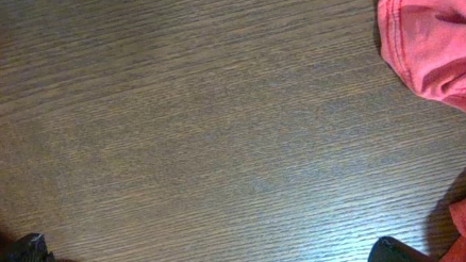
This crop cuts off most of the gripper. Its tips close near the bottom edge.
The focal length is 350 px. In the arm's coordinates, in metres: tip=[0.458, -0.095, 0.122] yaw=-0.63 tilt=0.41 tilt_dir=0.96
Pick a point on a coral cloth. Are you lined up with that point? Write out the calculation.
Coral cloth: pixel (465, 6)
Spot straight below the gripper: (210, 177)
Gap right in the image ~ 0.144 m
Gap up in the image ~ 0.101 m
Image right, in the arm's axes = (cos(yaw), sin(yaw)) = (cos(-0.63), sin(-0.63)) = (0.808, -0.589)
Image up, in the arm's axes = (-sin(yaw), cos(yaw)) = (0.589, 0.808)
Move = gap right * image right + gap up * image up = 0.144 * (0.808, -0.589) + 0.101 * (0.589, 0.808) = (0.176, -0.003) m
Target = tip + move = (0.458, -0.095) + (0.176, -0.003) = (0.634, -0.098) m
Distance to move = sqrt(0.176**2 + (-0.003)**2) = 0.176 m
Lined up (within 0.02 m)? 0.176 >= 0.02, so no
